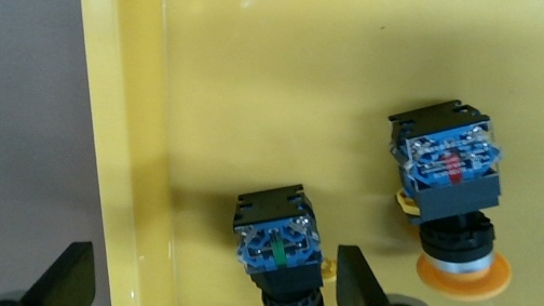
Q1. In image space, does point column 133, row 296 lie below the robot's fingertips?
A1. yes

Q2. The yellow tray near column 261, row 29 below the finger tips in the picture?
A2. no

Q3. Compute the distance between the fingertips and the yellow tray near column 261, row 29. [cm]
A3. 9.5 cm

